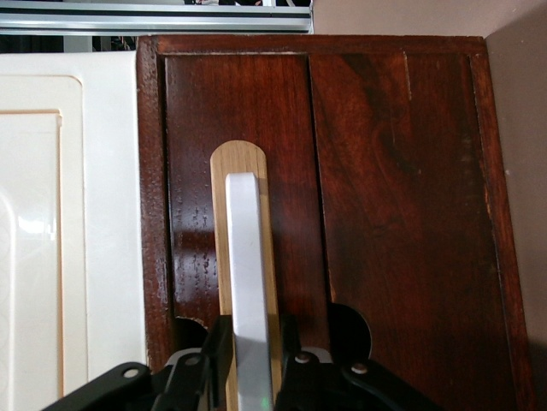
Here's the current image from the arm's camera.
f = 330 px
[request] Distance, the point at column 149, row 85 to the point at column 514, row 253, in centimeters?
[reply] The point at column 149, row 85 and the point at column 514, row 253 sit about 22.1 cm from each other.
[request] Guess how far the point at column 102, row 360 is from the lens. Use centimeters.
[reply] Looking through the camera, the point at column 102, row 360 is about 16.4 cm away.
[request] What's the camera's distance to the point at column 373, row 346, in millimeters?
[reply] The estimated depth of the point at column 373, row 346 from the camera is 172 mm.
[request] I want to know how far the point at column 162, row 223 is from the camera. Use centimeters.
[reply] Along the camera's viewing axis, the point at column 162, row 223 is 16.9 cm out.
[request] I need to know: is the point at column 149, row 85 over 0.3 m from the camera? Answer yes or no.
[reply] no
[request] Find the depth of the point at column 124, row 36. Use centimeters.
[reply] Looking through the camera, the point at column 124, row 36 is about 58.2 cm away.
